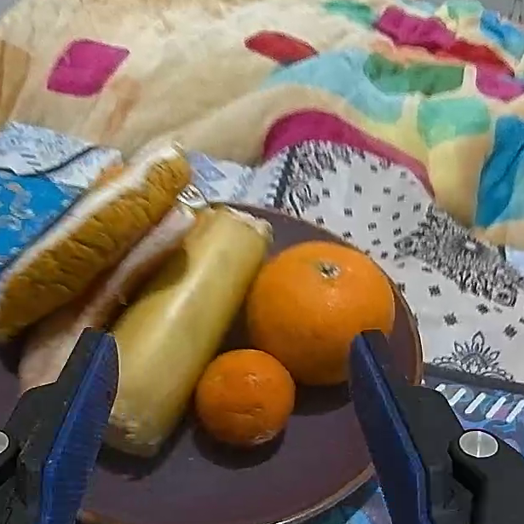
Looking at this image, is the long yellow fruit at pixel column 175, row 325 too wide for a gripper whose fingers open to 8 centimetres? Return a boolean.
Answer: false
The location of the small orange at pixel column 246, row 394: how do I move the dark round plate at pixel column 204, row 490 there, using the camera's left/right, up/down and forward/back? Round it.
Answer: right: 2 centimetres, up: 4 centimetres, forward: 0 centimetres
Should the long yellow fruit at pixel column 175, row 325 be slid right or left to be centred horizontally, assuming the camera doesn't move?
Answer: right
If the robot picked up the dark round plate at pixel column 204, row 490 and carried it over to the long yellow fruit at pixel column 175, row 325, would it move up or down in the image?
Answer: up
